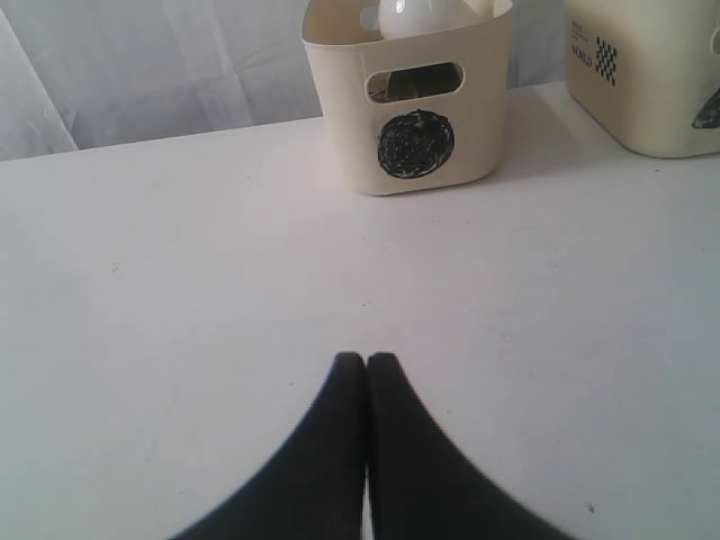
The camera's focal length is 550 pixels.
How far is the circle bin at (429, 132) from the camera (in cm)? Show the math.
Real size ≈ 15.9 cm
Edges: (320, 97), (506, 97)
Size in pixels = 506 - 320 = 186 px
Distance from the camera = focal length * real size / size in pixels = 550 * 15.9 / 186 = 47.0 cm
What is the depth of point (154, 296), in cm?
44.2
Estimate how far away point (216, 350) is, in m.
0.377
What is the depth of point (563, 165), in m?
0.514
